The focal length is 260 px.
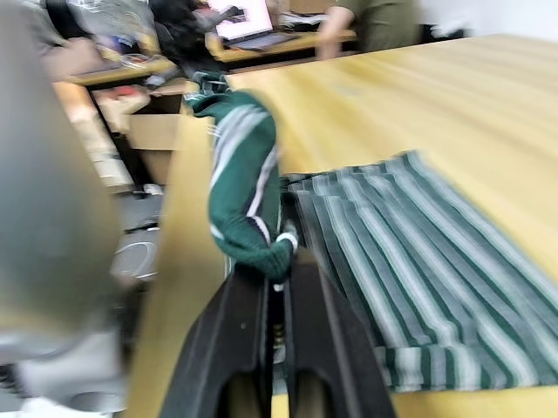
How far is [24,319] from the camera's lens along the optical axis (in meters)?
0.164

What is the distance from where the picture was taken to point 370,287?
216 mm

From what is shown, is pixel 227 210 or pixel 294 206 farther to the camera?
pixel 294 206

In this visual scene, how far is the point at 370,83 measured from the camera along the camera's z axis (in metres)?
0.634

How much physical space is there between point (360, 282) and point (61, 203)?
0.231 meters

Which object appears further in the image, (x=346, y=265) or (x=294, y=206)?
(x=294, y=206)

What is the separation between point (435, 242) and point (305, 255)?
0.695 feet

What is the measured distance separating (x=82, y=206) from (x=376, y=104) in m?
0.524

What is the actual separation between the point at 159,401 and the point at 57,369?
0.096m

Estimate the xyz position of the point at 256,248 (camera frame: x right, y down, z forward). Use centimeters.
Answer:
(-0.6, 0.7, 7.2)

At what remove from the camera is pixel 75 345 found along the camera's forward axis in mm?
203

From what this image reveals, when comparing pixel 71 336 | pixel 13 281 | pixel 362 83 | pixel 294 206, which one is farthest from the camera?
pixel 362 83

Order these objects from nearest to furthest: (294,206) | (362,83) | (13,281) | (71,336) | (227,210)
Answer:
(227,210)
(13,281)
(71,336)
(294,206)
(362,83)

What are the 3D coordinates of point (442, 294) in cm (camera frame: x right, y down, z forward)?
(12.5, 5.4, 20.2)

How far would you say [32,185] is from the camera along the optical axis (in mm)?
164

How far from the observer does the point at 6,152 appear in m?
0.149

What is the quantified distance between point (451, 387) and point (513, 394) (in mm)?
37

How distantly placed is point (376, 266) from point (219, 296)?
19.3 cm

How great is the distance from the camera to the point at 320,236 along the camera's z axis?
26.5cm

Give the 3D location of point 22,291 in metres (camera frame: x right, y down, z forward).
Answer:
(-0.156, 0.041, 0.159)

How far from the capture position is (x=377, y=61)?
762 millimetres

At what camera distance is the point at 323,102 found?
22.89 inches

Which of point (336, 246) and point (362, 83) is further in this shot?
point (362, 83)
